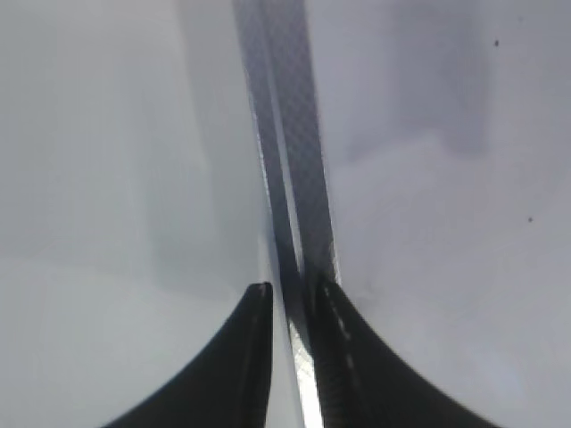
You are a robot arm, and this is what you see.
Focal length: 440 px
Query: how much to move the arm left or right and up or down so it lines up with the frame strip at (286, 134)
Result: 0.1 inches to the left and 2.0 inches up
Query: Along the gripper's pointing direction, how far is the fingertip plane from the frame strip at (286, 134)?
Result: about 0.6 inches
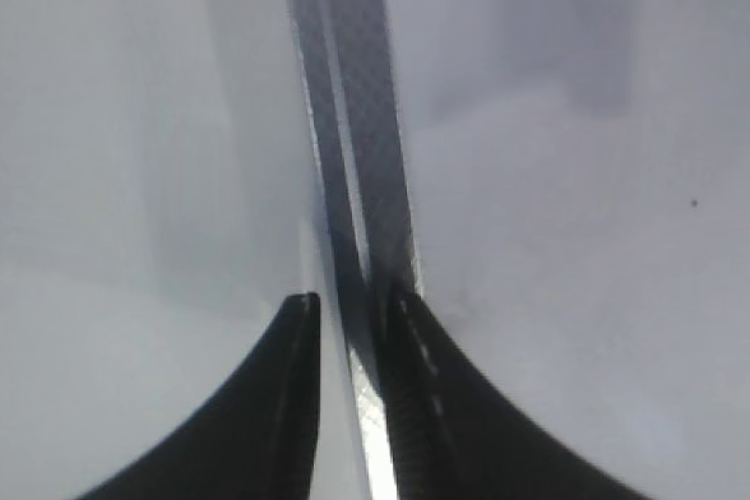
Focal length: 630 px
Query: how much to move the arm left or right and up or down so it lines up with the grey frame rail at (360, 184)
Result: 0.0 inches to the right and 1.2 inches up
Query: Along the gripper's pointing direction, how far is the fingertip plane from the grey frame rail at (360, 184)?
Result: about 0.4 inches
